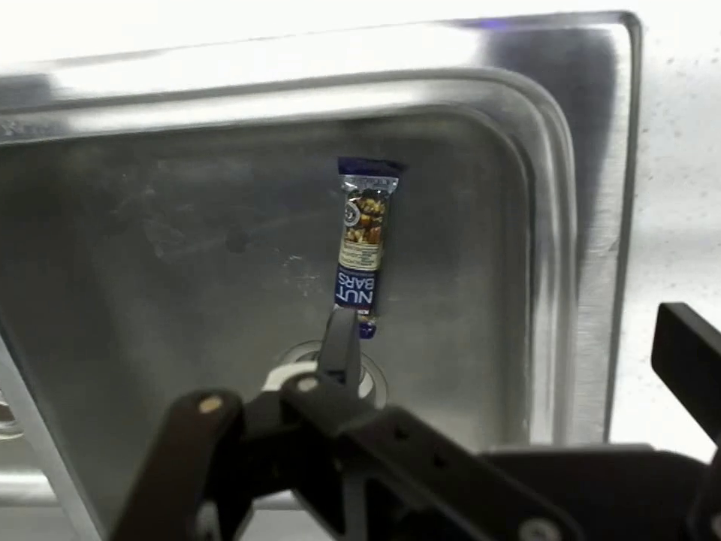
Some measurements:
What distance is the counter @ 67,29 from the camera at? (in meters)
0.290
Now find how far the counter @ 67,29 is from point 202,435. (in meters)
0.272
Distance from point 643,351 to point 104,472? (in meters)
0.447
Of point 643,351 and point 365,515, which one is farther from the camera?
point 643,351
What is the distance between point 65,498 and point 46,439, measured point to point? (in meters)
0.067
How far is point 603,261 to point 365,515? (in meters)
0.245
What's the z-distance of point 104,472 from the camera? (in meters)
0.495
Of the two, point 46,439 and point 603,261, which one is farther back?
point 46,439
